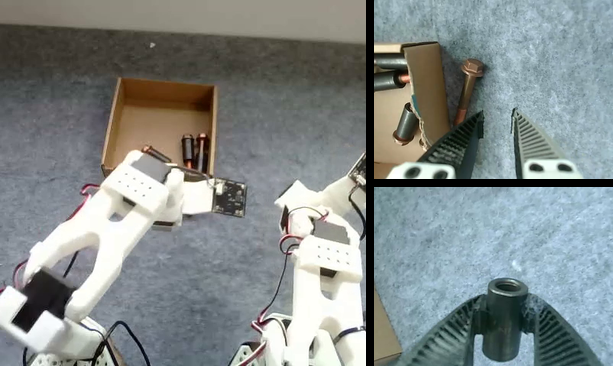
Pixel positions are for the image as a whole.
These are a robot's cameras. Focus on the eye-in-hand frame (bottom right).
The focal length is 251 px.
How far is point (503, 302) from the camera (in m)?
0.11
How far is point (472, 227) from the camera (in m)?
0.20
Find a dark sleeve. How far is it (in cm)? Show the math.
Pixel: (503, 317)
Opposite edges: (495, 361), (509, 278)
Span in the image = sqrt((509 - 495)**2 + (361 - 278)**2) = 84 px
Physical span ~ 4.0 cm
Depth = focal length * physical span / span in the image = 251 * 4.0 / 84 = 12.0 cm
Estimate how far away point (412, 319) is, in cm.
20.0
